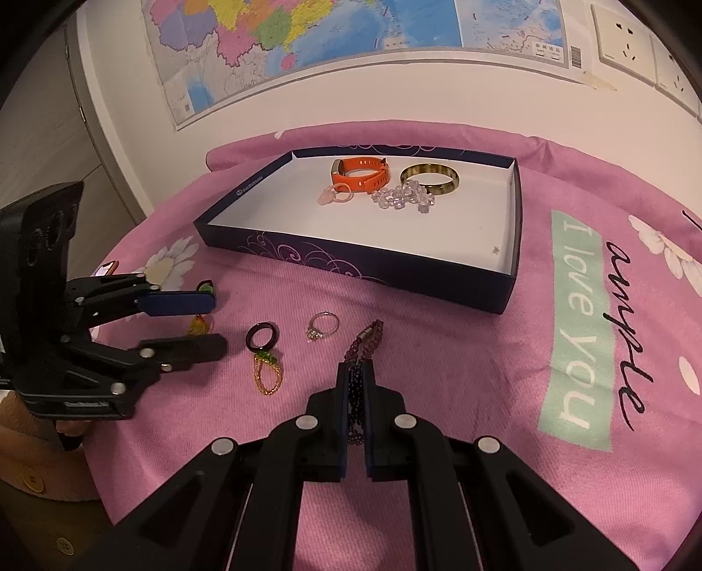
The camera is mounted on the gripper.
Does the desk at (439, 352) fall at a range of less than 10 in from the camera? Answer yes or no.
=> Yes
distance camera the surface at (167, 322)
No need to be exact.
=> Roughly 8 in
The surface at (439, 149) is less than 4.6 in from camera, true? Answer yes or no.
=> No
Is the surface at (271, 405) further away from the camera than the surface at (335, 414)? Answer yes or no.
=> Yes
